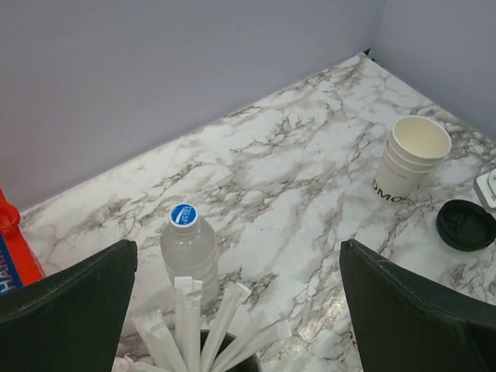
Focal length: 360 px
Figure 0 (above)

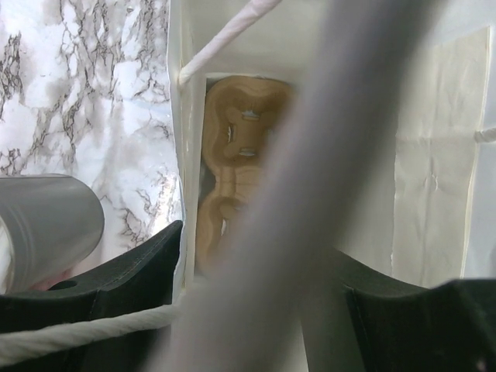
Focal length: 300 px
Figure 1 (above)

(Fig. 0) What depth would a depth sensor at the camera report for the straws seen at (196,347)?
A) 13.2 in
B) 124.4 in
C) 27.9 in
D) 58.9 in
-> A) 13.2 in
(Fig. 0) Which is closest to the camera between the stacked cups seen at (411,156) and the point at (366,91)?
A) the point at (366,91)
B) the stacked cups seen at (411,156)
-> B) the stacked cups seen at (411,156)
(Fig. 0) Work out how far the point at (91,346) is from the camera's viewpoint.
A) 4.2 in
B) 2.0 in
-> A) 4.2 in
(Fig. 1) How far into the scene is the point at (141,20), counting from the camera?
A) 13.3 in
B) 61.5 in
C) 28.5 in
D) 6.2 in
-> A) 13.3 in
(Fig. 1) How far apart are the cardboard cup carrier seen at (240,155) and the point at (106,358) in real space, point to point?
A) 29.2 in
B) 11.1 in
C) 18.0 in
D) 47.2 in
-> B) 11.1 in
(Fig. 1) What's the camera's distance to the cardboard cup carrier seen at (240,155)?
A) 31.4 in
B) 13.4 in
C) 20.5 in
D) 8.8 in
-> B) 13.4 in
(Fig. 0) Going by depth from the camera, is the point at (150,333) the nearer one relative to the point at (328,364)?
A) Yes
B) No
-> A) Yes
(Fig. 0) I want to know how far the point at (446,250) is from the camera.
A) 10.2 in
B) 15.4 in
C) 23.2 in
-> C) 23.2 in
